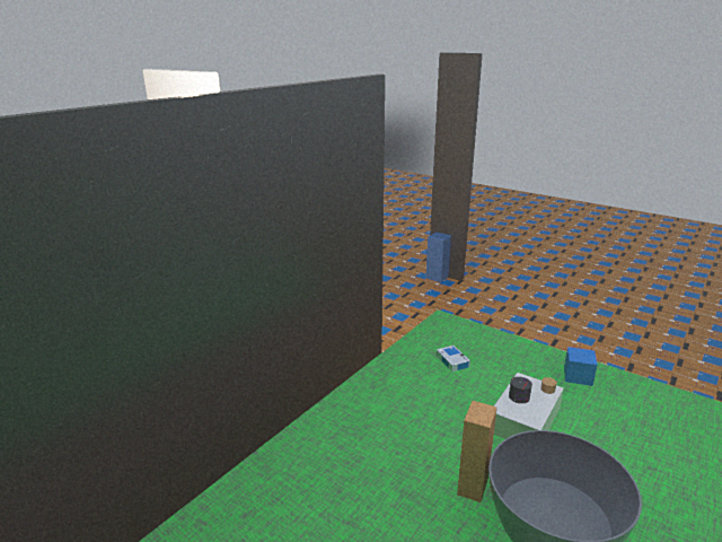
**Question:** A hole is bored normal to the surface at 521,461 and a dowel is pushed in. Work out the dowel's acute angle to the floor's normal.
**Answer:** 72°.

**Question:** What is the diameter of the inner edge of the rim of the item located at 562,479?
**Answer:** 191 mm.

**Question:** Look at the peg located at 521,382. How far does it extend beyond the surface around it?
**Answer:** 31 mm.

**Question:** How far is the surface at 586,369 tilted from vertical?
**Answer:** 1°.

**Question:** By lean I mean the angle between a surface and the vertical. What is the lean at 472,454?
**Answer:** 0°.

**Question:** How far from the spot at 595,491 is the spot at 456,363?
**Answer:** 367 mm.

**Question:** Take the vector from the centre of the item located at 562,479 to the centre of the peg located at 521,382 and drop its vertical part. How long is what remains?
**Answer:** 223 mm.

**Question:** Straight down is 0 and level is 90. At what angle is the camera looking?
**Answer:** 66°.

